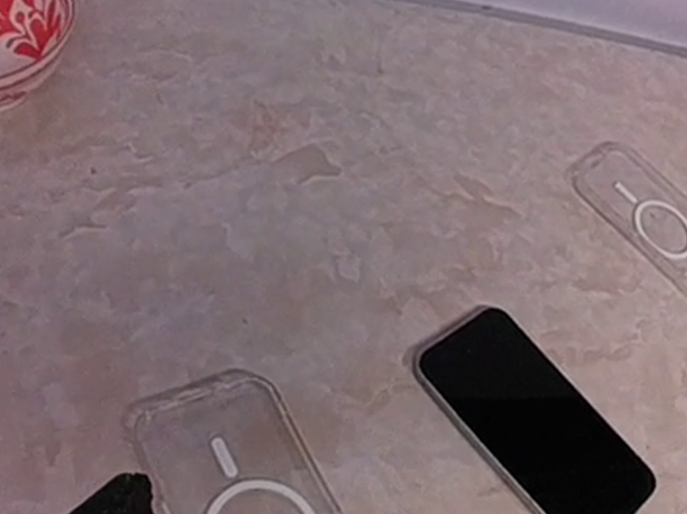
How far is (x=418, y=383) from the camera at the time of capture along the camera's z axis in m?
0.367

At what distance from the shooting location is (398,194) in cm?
43.7

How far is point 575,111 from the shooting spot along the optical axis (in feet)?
1.722

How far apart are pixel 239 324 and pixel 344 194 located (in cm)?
11.3

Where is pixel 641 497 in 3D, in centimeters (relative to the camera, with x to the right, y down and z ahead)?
(15.9, 13.7, 33.9)

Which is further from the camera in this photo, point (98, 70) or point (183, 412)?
point (98, 70)

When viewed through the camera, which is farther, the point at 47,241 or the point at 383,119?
the point at 383,119

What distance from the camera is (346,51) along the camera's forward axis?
0.503 m

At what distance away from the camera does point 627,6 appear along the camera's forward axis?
0.608m

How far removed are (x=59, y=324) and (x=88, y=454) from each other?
0.071 meters

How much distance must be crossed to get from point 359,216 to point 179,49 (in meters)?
0.182

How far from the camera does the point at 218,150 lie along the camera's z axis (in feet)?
1.394

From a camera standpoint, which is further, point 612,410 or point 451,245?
point 451,245

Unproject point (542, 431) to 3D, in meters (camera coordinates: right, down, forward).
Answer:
(0.105, 0.097, 0.355)

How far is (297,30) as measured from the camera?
1.657 ft

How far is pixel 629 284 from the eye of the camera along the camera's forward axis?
43.6 cm

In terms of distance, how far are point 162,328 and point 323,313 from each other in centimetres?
8.8

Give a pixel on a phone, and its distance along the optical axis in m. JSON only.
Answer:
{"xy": [536, 427], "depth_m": 0.355}
